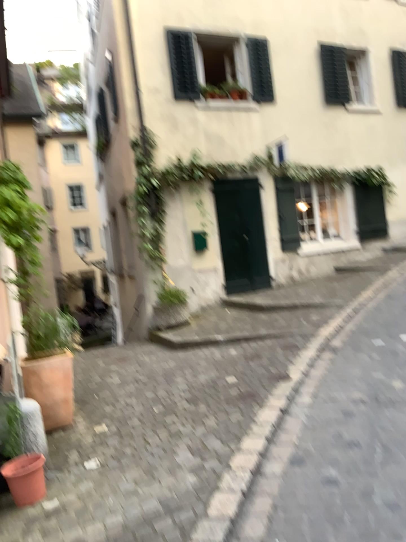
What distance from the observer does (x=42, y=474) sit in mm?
2867

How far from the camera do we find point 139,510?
8.11ft

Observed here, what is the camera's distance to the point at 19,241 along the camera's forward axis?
4.01 metres

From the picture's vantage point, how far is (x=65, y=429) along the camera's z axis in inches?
153

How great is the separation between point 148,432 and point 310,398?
4.34 ft

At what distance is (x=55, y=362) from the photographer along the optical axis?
154 inches

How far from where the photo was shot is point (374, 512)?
7.15 feet

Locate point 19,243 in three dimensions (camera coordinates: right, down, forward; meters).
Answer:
(-1.64, -0.23, 4.03)

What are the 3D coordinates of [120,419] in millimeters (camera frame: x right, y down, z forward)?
(-719, 1291, 3918)

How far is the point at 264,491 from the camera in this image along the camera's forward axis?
2.50 metres

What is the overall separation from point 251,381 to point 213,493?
1.76 m

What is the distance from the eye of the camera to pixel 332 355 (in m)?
4.57

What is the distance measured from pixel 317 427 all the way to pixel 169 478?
1.09 meters

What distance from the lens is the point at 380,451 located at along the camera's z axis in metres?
2.73

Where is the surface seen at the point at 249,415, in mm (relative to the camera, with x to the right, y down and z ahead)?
(350, 1114, 3477)
